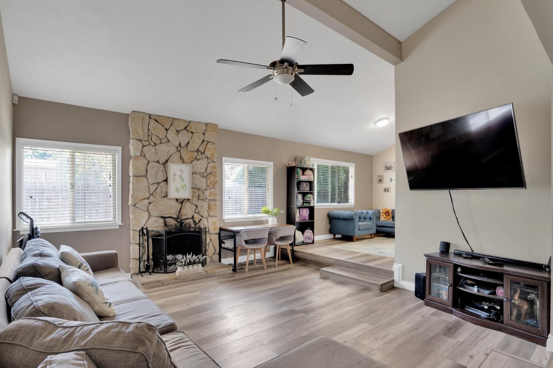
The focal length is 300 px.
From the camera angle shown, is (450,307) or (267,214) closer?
(450,307)

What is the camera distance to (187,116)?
5045 mm

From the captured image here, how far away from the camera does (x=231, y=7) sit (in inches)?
121

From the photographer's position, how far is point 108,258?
3.58 meters

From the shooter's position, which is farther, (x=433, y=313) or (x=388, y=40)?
(x=388, y=40)

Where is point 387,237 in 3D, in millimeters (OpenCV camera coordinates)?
(2937, 1422, 7849)

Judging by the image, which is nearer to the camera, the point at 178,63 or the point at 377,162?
the point at 178,63

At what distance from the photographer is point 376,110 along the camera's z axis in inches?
234

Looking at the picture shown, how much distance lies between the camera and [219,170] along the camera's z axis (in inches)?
222

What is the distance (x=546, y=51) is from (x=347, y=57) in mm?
2364

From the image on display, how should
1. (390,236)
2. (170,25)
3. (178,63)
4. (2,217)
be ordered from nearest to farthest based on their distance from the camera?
(2,217) < (170,25) < (178,63) < (390,236)

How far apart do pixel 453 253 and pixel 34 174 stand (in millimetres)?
5389

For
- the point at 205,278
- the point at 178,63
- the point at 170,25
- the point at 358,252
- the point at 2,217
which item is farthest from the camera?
the point at 358,252

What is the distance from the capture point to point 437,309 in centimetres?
334

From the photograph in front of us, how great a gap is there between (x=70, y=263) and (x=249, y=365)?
1.72 meters

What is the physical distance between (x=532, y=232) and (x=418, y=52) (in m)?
2.48

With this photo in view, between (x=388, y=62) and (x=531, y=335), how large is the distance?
11.3 ft

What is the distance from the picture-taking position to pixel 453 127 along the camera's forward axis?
320 centimetres

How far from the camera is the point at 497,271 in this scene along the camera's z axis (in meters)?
2.83

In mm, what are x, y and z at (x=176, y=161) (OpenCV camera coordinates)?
(-1693, -388, 5032)

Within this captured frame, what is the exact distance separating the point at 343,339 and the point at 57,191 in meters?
4.14

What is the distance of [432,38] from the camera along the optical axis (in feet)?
12.2

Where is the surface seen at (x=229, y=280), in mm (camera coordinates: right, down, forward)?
(-731, 1491, 4566)
